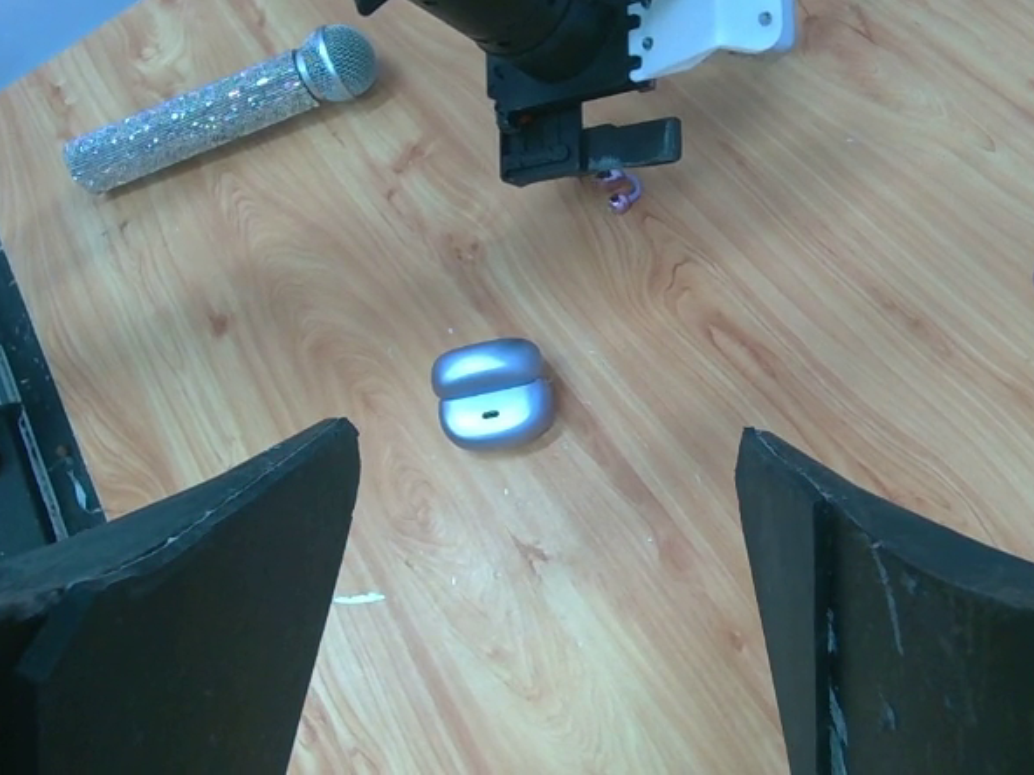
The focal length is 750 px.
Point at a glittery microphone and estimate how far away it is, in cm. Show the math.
Pixel: (208, 103)
Endpoints: (66, 165), (372, 50)
Span in pixels = sqrt((372 - 66)**2 + (165 - 50)**2) = 327 px
Actual span ~ 23.2 cm
Depth = focal length * actual span / span in pixels = 750 * 23.2 / 327 = 53.2 cm
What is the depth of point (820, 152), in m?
0.457
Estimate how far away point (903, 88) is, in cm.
46.2
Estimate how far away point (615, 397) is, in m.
0.421
